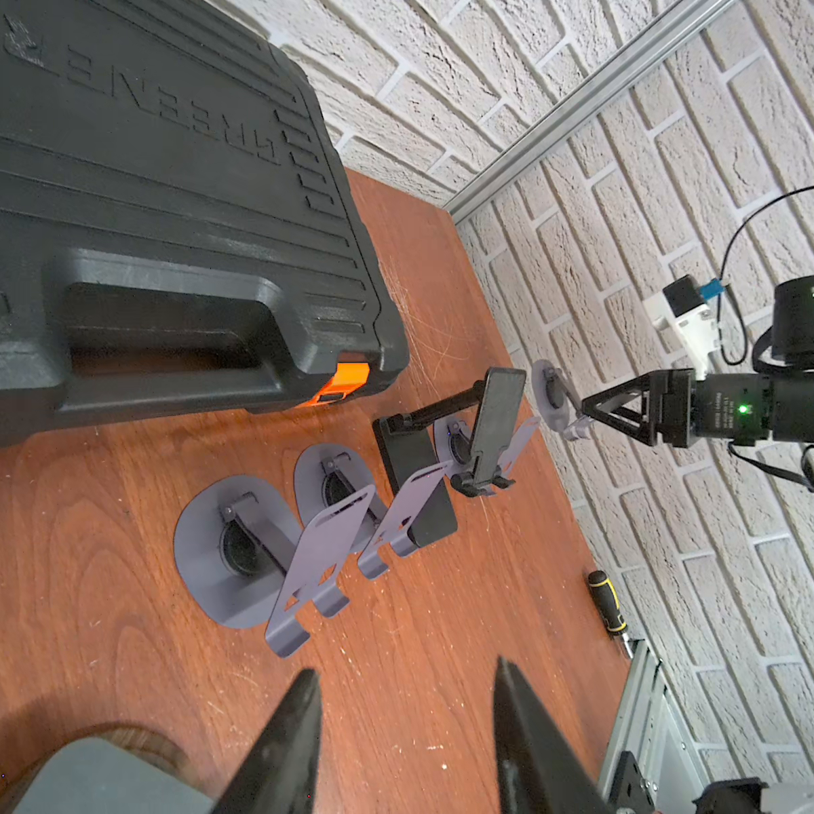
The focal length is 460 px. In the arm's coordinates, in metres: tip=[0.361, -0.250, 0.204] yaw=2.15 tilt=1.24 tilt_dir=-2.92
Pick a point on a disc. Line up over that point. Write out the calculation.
Disc: at (234, 595)
Going straight down, the gripper lands at: (108, 727)
Error right in the image ≈ 0.047 m
Error up in the image ≈ 0.063 m
Image right, in the arm's axes = (cos(yaw), sin(yaw)) = (cos(2.15), sin(2.15)) = (-0.547, 0.837)
Image up, in the arm's axes = (-sin(yaw), cos(yaw)) = (-0.837, -0.547)
Move = error right × image right + error up × image up = 0.047 × (-0.547, 0.837) + 0.063 × (-0.837, -0.547) = (-0.078, 0.005) m
Goal = tip + move = (0.361, -0.250) + (-0.078, 0.005) = (0.283, -0.245) m
Length of the move = √((-0.078)² + 0.005²) = 0.078 m
Lined up before the move (within 0.02 m)? 0.078 ≥ 0.02, so no
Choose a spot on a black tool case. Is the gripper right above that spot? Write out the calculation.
Black tool case: at (66, 224)
Going straight down, the gripper lands at: (108, 727)
Error right in the image ≈ -0.098 m
Error up in the image ≈ 0.163 m
Image right, in the arm's axes = (cos(yaw), sin(yaw)) = (cos(2.15), sin(2.15)) = (-0.547, 0.837)
Image up, in the arm's axes = (-sin(yaw), cos(yaw)) = (-0.837, -0.547)
Move = error right × image right + error up × image up = -0.098 × (-0.547, 0.837) + 0.163 × (-0.837, -0.547) = (-0.083, -0.171) m
Goal = tip + move = (0.361, -0.250) + (-0.083, -0.171) = (0.278, -0.421) m
Length of the move = √((-0.083)² + (-0.171)²) = 0.190 m
Lined up (within 0.02 m)? 0.190 ≥ 0.02, so no
